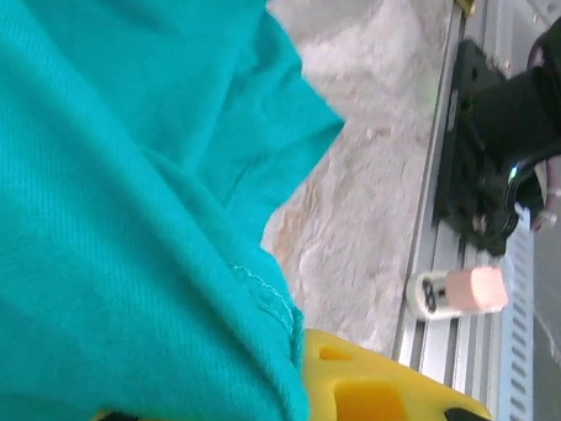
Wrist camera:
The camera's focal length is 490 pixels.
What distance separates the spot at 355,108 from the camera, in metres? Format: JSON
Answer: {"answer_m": 0.305}
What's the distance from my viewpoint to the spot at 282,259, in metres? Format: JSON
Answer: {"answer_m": 0.235}
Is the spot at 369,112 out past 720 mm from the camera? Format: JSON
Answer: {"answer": false}
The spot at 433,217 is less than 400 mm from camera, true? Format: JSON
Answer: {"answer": true}
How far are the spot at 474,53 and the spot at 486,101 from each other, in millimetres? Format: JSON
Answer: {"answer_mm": 89}
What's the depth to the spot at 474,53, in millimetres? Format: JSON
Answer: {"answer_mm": 419}
